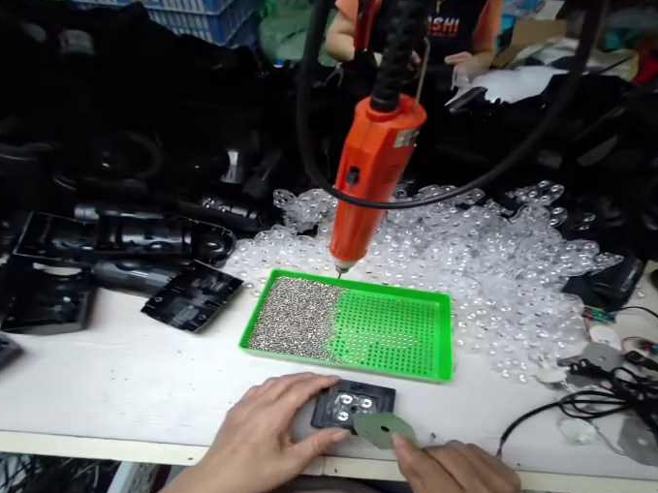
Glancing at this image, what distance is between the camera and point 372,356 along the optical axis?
0.357 m

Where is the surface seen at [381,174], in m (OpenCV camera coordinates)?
(0.029, -0.050, 0.177)

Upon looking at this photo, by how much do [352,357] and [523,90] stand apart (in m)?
0.888

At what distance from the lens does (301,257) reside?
0.479m

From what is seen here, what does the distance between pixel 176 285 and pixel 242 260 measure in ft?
0.328

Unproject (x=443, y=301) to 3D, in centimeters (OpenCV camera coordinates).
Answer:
(15.6, 9.9, 40.7)

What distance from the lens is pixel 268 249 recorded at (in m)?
0.469

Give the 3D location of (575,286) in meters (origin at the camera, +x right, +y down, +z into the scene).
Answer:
(0.359, 0.078, 0.438)

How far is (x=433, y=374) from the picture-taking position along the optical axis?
0.347 m

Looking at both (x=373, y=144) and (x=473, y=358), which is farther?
(x=473, y=358)

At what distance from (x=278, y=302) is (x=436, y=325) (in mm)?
215

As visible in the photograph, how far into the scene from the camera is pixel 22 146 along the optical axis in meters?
0.409

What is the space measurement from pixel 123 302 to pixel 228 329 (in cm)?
15.2

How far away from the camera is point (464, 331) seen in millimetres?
398

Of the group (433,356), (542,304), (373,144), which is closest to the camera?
(373,144)

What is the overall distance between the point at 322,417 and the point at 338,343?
109 millimetres

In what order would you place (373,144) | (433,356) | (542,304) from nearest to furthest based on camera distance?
1. (373,144)
2. (433,356)
3. (542,304)

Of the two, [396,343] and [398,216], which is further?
[398,216]

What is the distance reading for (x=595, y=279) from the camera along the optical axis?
44.1 centimetres

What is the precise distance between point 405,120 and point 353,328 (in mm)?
315

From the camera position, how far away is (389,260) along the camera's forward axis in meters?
0.471

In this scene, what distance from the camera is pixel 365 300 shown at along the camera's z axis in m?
0.417
